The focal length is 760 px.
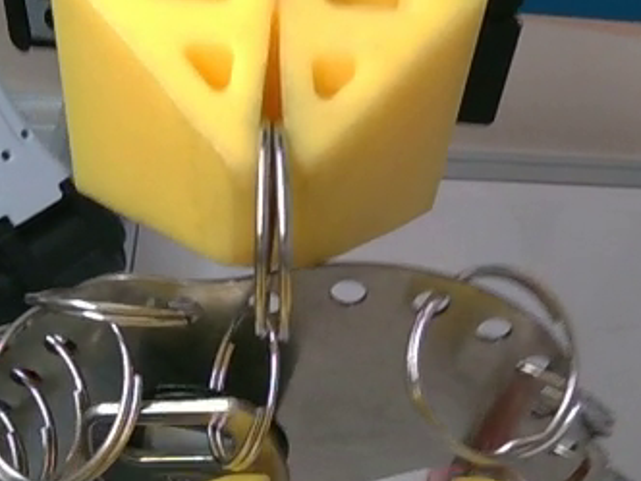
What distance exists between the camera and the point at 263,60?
0.077 metres

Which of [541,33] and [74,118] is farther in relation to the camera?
[541,33]

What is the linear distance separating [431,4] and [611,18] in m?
0.741

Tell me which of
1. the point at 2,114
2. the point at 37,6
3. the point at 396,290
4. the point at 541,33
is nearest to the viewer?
the point at 396,290

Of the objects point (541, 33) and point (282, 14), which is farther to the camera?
point (541, 33)

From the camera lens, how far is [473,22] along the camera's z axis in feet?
0.283

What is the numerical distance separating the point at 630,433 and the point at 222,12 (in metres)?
0.570

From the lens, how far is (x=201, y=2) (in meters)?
0.080

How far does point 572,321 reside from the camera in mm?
636

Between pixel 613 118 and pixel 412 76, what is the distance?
2.726 feet

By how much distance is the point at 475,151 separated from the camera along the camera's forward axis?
80.3 cm

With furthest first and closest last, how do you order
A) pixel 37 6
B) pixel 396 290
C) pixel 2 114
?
pixel 2 114 → pixel 37 6 → pixel 396 290

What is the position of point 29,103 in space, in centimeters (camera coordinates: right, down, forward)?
(-28.5, -13.5, 75.4)

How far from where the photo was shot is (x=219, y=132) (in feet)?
0.239

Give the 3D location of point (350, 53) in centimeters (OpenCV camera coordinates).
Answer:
(0.3, -2.0, 7.9)

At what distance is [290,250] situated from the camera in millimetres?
76

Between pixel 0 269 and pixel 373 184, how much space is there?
1.348 feet

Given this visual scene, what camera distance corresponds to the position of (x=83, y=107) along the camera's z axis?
88 millimetres

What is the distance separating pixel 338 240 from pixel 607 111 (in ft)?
2.702

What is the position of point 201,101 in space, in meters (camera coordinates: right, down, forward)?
(-0.011, -0.014, 0.074)

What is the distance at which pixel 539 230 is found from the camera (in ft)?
2.325

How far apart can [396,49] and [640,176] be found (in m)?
0.805
